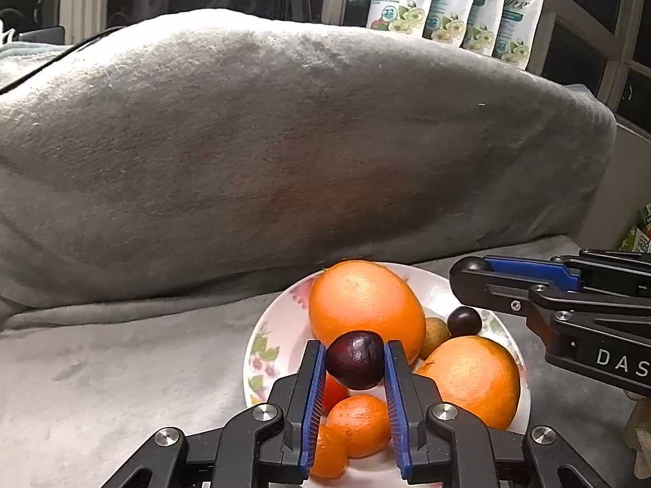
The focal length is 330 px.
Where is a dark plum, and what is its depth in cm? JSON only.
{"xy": [354, 360], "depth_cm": 11.3}
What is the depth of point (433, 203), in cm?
26.6
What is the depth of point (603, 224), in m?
0.47
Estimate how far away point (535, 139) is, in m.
0.26
